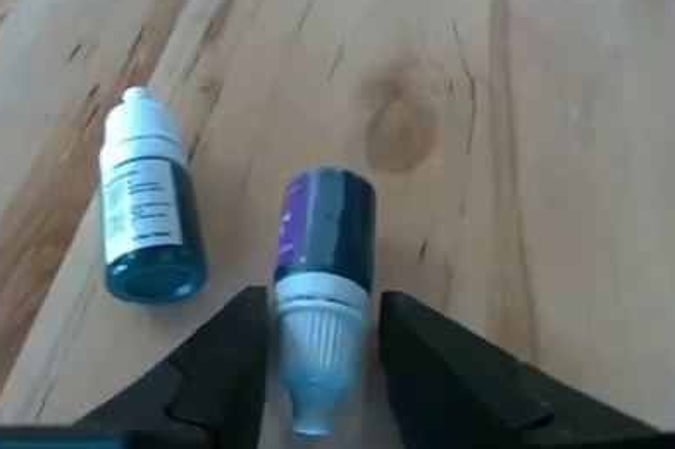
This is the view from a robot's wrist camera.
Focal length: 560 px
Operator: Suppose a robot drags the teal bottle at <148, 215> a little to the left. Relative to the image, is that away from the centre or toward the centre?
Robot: away from the centre
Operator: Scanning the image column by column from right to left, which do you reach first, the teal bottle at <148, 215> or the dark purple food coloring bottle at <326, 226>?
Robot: the dark purple food coloring bottle
